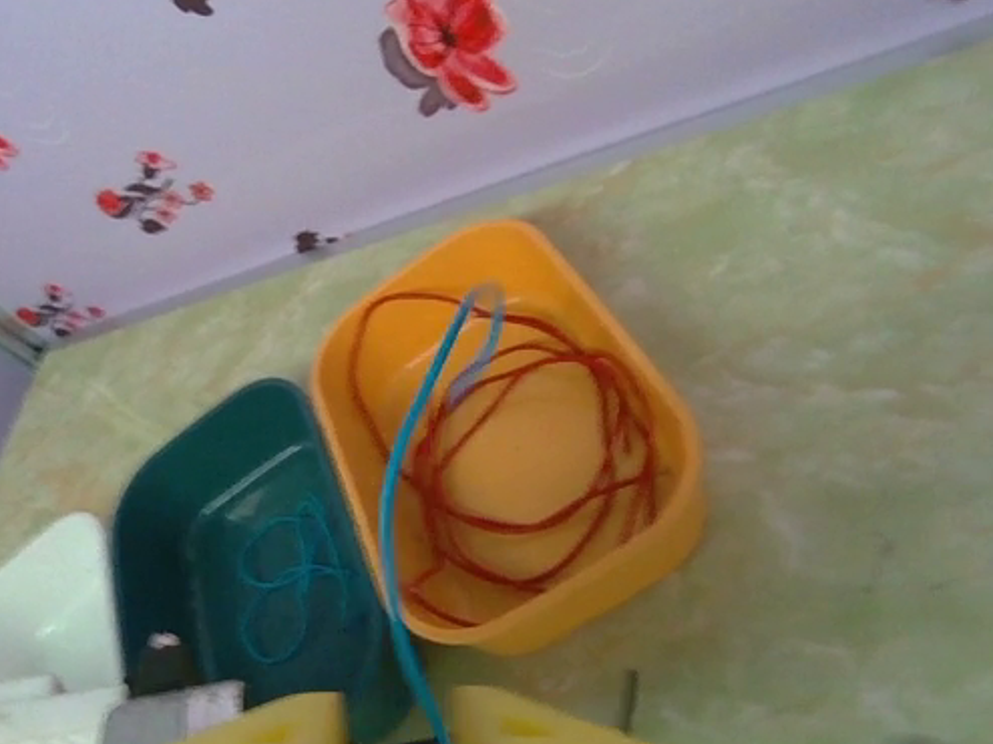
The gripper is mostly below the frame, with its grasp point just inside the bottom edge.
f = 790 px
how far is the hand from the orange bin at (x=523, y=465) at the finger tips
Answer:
~14.2in.
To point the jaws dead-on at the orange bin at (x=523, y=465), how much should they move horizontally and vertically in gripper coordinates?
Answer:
3.1in to the right, then 5.4in down.
